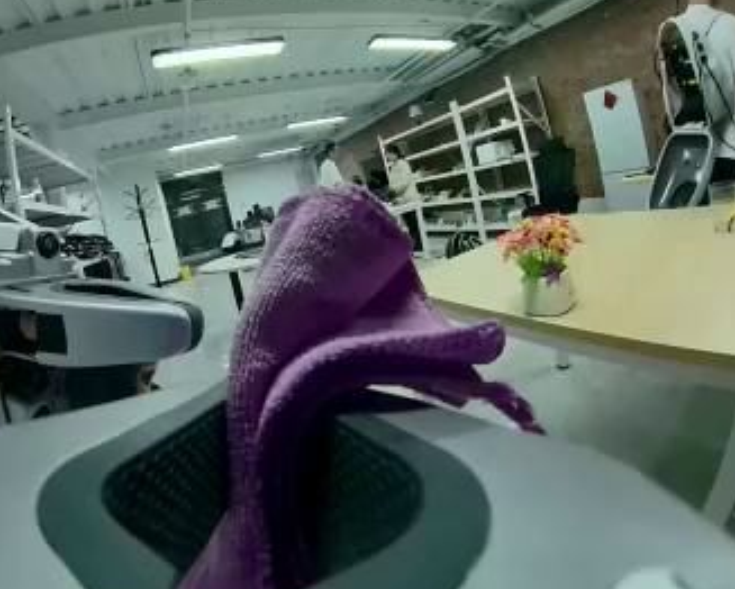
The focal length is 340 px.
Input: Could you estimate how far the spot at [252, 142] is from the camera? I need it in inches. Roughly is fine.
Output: 205 in
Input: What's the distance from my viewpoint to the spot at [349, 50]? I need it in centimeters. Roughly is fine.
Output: 376 cm
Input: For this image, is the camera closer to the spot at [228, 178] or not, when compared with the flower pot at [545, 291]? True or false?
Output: false
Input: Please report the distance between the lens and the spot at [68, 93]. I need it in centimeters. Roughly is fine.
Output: 235 cm
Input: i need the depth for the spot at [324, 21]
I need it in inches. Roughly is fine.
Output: 106 in
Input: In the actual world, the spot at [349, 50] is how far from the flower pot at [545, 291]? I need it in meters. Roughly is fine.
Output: 4.40 m
